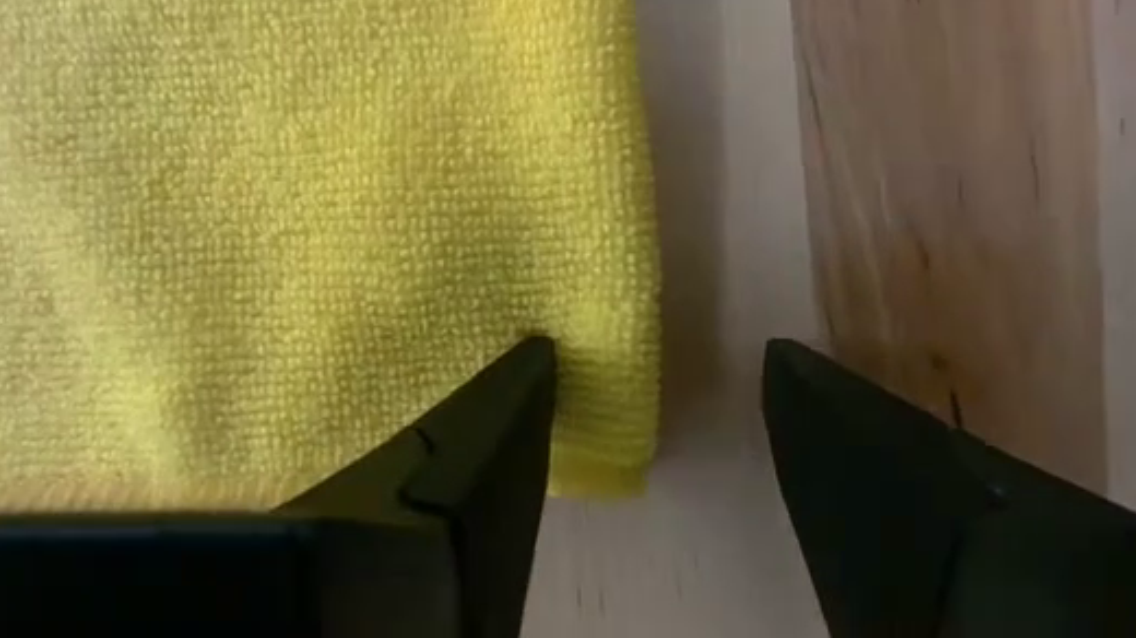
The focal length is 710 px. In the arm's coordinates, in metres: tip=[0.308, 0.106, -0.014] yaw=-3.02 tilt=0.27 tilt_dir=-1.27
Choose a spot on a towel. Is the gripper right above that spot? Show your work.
Towel: pixel (278, 180)
Where the gripper would land: (670, 374)
Error right in the image: about -0.060 m
Error up in the image: about 0.029 m
Image right, in the arm's axes = (cos(yaw), sin(yaw)) = (cos(-3.02), sin(-3.02)) = (-0.993, -0.121)
Image up, in the arm's axes = (-sin(yaw), cos(yaw)) = (0.121, -0.993)
Move = error right * image right + error up * image up = -0.060 * (-0.993, -0.121) + 0.029 * (0.121, -0.993) = (0.063, -0.022) m
New position = tip + move = (0.308, 0.106) + (0.063, -0.022) = (0.371, 0.084) m
Distance to move = sqrt(0.063^2 + (-0.022)^2) = 0.067 m
Lined up (within 0.02 m)? 0.067 >= 0.02, so no
